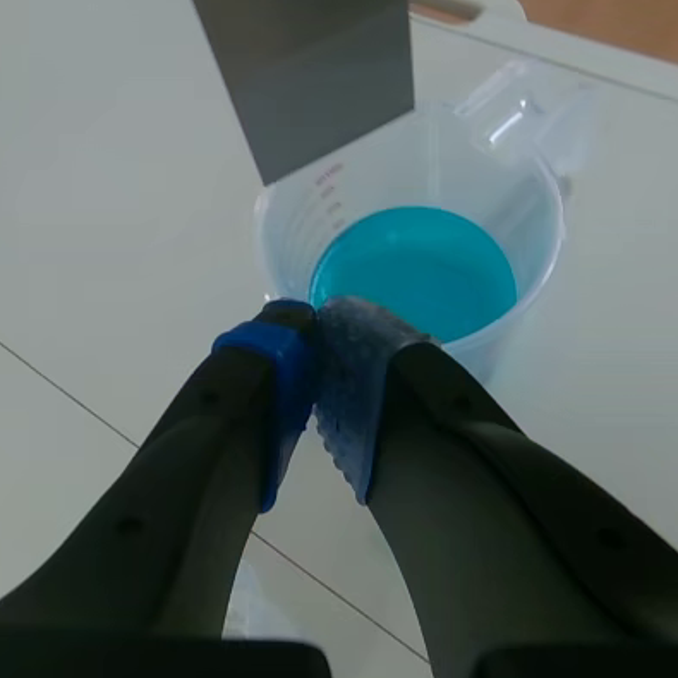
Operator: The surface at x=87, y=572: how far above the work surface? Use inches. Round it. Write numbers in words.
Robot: eight inches
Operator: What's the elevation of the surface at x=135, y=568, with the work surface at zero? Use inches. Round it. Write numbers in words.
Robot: eight inches
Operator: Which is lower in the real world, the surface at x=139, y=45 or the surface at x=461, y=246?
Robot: the surface at x=139, y=45
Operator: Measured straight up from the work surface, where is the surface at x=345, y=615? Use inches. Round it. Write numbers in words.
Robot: zero inches
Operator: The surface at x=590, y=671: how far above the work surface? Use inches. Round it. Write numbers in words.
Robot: eight inches
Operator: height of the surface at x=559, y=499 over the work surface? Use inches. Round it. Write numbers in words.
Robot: seven inches
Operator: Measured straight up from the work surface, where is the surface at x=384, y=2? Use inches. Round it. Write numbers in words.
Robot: six inches
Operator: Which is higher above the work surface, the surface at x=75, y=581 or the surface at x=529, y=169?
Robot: the surface at x=75, y=581
